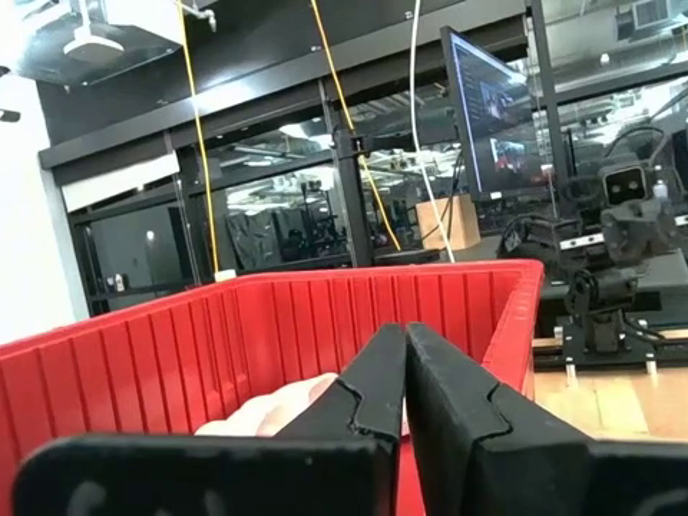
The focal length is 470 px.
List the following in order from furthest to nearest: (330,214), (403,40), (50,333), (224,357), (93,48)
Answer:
(330,214) > (403,40) > (93,48) > (224,357) > (50,333)

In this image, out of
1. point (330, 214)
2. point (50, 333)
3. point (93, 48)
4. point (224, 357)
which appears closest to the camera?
point (50, 333)

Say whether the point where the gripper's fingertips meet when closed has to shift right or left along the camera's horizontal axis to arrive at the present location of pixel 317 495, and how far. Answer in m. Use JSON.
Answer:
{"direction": "left", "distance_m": 0.016}

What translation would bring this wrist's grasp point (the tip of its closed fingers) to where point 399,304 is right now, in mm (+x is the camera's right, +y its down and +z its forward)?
(61, 43, 519)

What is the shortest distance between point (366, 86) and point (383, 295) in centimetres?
280.0

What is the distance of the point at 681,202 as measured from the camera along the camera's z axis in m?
0.51

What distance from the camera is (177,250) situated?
4513mm

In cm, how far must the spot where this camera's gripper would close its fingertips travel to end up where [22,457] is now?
44.4

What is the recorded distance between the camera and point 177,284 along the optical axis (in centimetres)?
456.9

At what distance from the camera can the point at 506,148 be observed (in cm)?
113.0

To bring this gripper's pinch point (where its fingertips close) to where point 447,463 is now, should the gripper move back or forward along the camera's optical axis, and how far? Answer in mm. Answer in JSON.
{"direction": "back", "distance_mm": 40}

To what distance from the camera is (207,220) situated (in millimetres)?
4267

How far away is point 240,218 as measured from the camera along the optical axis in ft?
14.22

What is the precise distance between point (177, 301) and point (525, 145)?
102.2cm

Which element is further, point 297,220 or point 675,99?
point 297,220

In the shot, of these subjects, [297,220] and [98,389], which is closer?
[98,389]

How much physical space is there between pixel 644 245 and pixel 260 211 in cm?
394.6

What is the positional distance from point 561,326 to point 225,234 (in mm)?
3875

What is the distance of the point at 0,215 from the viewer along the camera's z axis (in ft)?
13.49

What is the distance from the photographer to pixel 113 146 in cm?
419.6

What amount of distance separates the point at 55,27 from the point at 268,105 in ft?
4.51

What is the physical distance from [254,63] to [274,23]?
31.3cm

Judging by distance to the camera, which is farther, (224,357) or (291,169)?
(291,169)

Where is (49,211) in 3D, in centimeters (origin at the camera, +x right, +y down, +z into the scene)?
(-281.7, -44.6, 451.8)

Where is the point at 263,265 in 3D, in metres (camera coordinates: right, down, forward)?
(-0.747, 0.073, 4.336)

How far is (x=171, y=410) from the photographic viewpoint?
1.830ft

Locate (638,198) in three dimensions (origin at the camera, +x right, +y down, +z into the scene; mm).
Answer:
(354, -72, 542)
